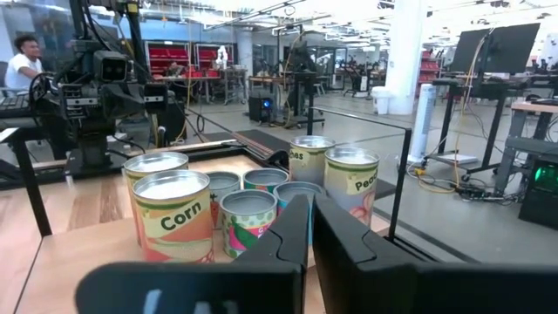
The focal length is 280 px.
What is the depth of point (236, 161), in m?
0.764
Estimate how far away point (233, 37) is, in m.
4.834
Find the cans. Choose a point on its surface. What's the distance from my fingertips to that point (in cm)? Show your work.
Where the fingertips would meet: at (311, 207), depth ≈ 10.9 cm
Cans: at (174, 218), depth ≈ 24.4 cm
Ahead = object depth - fingertip depth = 24.4 - 10.9 = 13.5 cm
Right of the fingertips ≈ -10.5 cm
Down from the fingertips ≈ 3.3 cm
Total distance = √(ahead² + right² + down²) = √(13.5² + (-10.5)² + 3.3²) = 17.4 cm
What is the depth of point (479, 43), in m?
2.372
